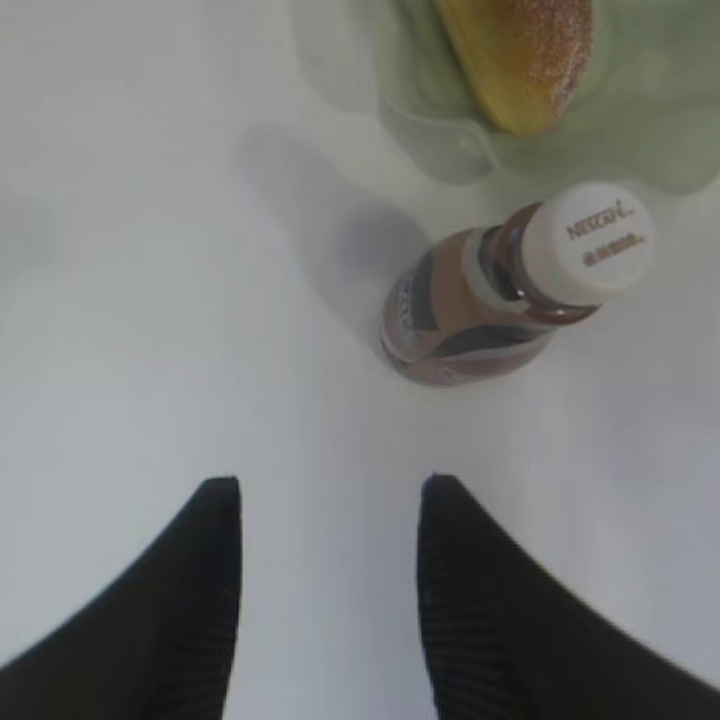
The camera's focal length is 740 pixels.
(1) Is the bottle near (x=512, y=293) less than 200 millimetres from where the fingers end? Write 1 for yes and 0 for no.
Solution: 1
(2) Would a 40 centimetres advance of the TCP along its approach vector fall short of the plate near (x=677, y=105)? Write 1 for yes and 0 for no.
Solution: 0
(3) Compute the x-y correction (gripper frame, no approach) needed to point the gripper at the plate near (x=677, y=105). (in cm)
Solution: Move the gripper 17.5 centimetres right and 4.6 centimetres up.
